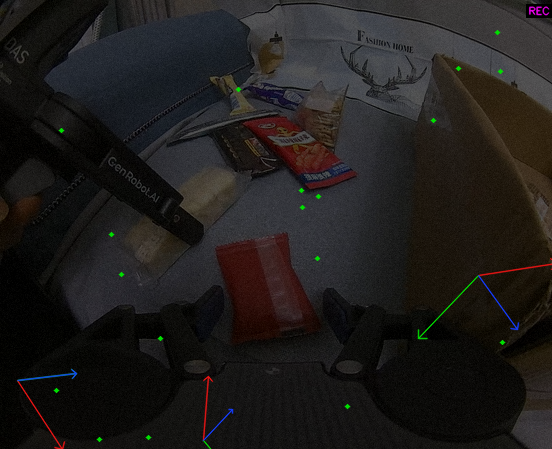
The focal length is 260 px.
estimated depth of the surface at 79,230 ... 216 millimetres.
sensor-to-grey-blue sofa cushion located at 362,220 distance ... 209 millimetres.
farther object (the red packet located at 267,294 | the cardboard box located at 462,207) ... The red packet.
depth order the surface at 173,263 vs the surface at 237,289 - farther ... The surface at 173,263.
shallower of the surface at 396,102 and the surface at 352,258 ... The surface at 352,258.
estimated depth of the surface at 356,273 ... 182 millimetres.
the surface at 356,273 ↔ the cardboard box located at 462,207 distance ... 96 millimetres.
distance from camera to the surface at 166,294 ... 179 millimetres.
